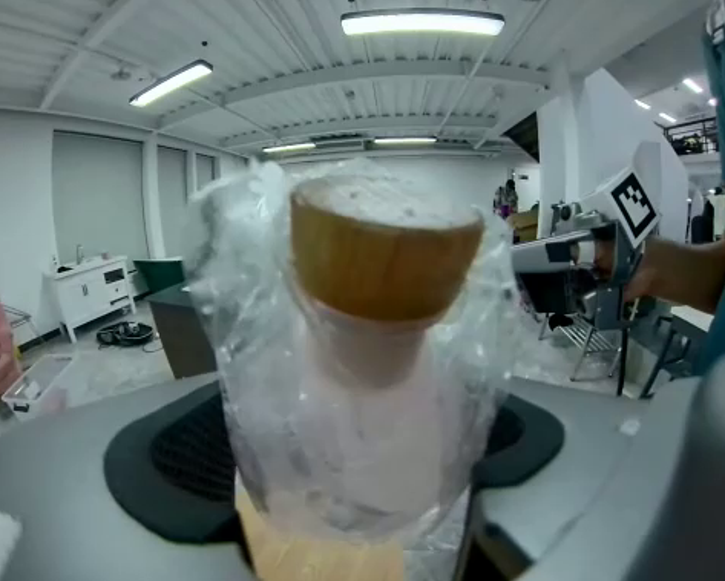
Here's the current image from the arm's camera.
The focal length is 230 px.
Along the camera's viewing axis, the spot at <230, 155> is 4.5 m out.
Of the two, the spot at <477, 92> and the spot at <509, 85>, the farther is the spot at <477, 92>.
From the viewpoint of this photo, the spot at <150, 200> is 2.7 m away.
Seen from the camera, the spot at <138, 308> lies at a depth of 2.5 m.
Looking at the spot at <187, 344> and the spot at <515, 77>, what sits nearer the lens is the spot at <187, 344>.
